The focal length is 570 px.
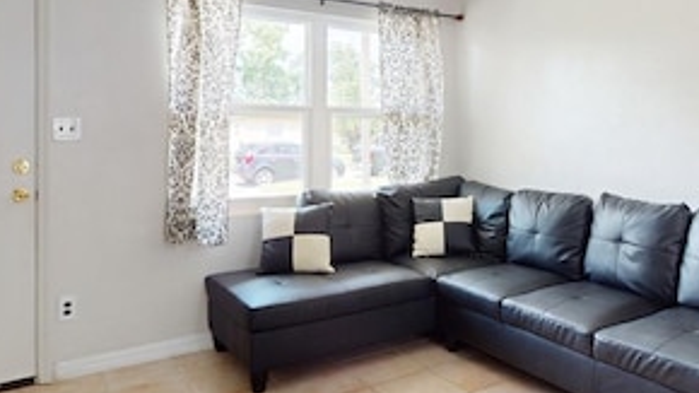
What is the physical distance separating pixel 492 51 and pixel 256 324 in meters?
2.60

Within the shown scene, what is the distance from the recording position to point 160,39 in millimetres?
3254

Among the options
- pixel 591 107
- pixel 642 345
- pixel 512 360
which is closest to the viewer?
pixel 642 345

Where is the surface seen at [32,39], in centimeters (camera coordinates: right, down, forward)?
(-150, -78, 296)

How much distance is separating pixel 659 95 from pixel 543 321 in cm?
147

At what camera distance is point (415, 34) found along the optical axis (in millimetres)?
4137

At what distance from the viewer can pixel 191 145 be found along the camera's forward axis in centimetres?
334

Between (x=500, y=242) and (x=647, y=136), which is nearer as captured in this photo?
(x=647, y=136)

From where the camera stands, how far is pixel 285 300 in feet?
9.63

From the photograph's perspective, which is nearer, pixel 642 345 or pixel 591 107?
pixel 642 345

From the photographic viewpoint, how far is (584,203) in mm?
3245

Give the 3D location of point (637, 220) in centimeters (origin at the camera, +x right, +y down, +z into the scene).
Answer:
(153, 12, 287)

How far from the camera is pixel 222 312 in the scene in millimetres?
3244

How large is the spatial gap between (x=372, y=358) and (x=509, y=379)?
769 millimetres

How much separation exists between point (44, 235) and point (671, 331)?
295cm

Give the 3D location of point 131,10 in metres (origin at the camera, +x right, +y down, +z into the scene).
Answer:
(-1.13, -1.01, 3.17)

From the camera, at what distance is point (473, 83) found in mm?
4360

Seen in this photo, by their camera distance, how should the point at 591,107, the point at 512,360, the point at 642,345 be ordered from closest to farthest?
the point at 642,345 < the point at 512,360 < the point at 591,107

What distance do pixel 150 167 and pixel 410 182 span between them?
1.79 m

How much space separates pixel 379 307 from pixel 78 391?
1.48m

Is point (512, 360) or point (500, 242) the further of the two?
point (500, 242)

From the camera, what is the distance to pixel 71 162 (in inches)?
123

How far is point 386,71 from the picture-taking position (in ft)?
13.3
